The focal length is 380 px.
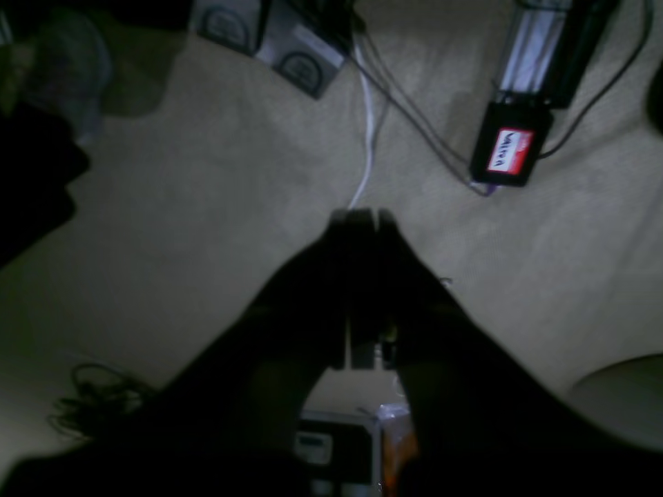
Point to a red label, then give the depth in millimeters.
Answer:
(512,150), 560 millimeters

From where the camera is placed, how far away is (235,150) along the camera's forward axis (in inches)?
25.51

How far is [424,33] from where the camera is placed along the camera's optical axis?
507mm

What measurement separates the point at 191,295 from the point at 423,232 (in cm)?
54.4

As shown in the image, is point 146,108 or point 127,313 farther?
point 127,313

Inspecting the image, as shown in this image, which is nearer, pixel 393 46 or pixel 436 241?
pixel 393 46

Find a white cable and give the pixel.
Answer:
(369, 131)

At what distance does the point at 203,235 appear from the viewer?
773 millimetres

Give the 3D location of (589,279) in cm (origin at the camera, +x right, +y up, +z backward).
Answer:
(53.7, -6.4, -74.1)

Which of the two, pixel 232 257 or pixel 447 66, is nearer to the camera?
pixel 447 66

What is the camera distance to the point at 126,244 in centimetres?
82.3

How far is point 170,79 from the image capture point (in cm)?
58.5

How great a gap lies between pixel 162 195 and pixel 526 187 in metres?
0.66

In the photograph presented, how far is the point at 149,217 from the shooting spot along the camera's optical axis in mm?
763

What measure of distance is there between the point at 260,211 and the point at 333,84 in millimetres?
273

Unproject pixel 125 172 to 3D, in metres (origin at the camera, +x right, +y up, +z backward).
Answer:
(-0.370, 0.136, -0.706)

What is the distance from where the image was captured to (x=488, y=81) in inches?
21.33

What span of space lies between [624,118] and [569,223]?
202 millimetres

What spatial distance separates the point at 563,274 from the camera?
0.74 metres
